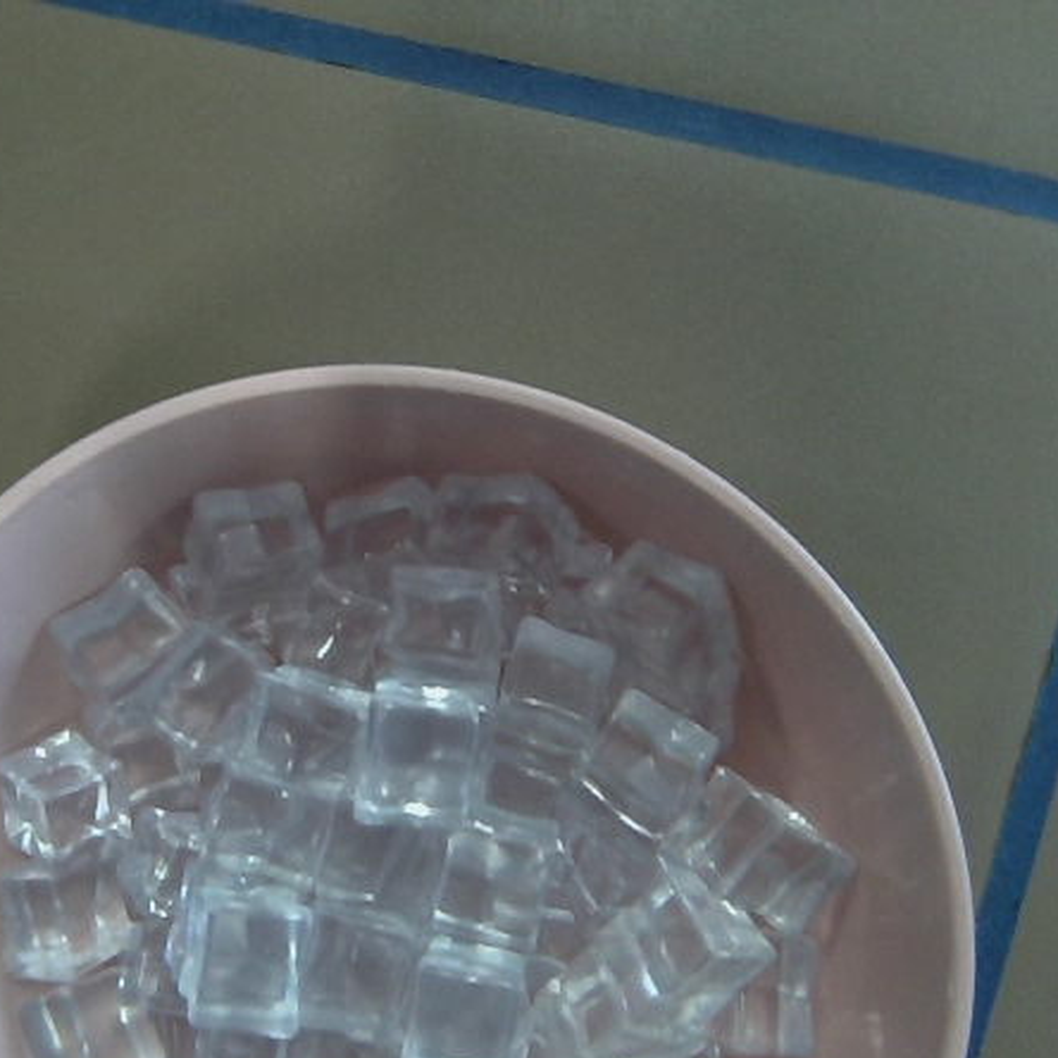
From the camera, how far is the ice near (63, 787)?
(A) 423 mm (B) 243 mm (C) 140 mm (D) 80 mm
B
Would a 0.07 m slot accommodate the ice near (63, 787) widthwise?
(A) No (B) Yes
B
